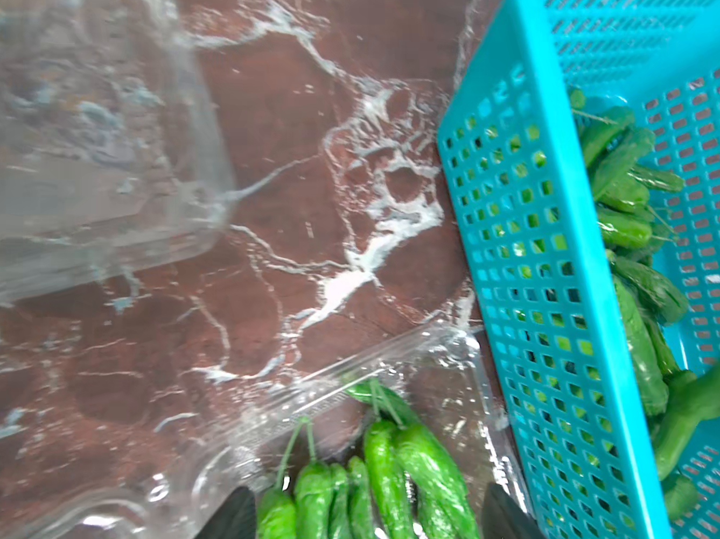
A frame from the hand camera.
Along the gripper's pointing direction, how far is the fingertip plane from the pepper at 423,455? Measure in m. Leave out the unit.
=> 0.060
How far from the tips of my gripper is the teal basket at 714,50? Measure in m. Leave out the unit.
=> 0.358
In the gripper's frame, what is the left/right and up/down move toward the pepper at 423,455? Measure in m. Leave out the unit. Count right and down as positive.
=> (0.027, 0.055)
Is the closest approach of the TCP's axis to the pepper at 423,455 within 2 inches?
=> no
